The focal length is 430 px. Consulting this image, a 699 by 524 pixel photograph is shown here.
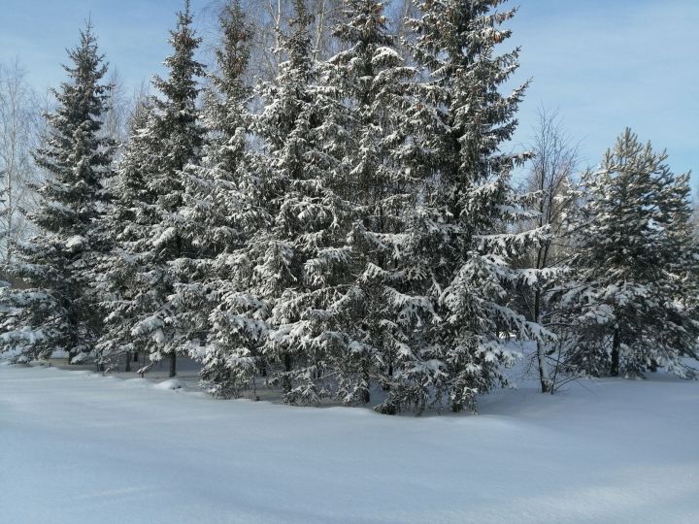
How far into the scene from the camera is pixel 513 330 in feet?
36.1

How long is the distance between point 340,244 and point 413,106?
3920 mm

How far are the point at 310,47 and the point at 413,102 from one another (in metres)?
3.99

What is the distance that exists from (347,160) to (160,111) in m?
7.92

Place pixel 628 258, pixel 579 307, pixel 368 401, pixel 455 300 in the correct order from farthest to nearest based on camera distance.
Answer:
pixel 628 258 → pixel 579 307 → pixel 368 401 → pixel 455 300

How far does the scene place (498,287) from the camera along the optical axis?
9.71 m

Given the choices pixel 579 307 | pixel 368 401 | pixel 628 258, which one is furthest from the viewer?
pixel 628 258

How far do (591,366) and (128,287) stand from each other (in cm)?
1820

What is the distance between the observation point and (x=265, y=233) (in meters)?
11.6

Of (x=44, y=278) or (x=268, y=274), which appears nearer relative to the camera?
(x=268, y=274)

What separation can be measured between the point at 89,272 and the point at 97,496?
15014mm

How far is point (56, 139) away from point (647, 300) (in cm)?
2437

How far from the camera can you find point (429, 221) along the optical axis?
10391mm

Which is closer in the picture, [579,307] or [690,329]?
[579,307]

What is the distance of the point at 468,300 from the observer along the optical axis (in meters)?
9.87

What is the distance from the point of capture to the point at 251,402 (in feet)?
39.1

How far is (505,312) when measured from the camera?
10836 mm

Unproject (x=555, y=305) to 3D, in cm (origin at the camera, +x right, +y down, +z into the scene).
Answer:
(872, 183, 1838)

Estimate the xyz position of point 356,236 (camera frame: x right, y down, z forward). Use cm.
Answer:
(18, -64, 1077)

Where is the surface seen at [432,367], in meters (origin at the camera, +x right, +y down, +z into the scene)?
(1.95, 2.48, 10.22)

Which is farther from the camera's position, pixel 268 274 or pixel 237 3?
pixel 237 3

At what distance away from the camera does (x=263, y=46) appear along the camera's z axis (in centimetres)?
2091

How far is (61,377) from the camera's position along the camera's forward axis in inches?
568
